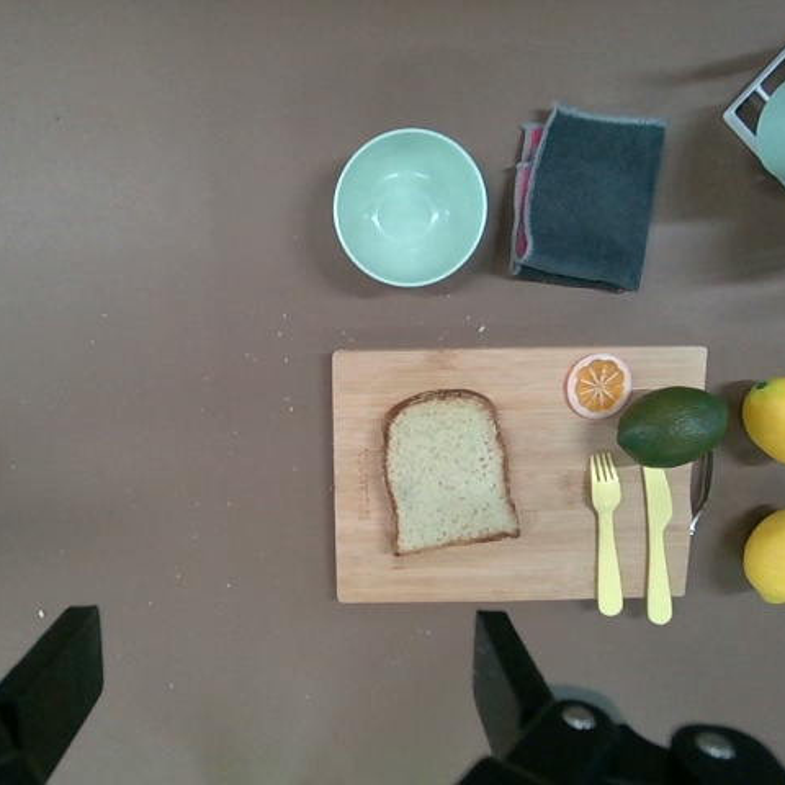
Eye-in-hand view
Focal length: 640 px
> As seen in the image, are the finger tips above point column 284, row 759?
Yes.
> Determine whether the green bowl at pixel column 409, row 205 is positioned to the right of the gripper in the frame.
yes
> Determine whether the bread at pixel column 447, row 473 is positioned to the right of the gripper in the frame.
yes
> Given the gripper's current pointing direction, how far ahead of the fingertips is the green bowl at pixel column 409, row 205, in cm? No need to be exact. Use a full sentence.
Looking down the gripper's axis, the fingertips are behind the green bowl at pixel column 409, row 205 by 39 centimetres.
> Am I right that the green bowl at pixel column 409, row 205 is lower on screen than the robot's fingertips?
No.
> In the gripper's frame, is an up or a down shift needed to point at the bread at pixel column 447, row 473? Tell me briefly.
Move down.
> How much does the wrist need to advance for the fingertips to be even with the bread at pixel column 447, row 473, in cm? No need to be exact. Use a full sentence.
The forward offset of the bread at pixel column 447, row 473 from the gripper's fingertips along the gripper's axis is 39 centimetres.
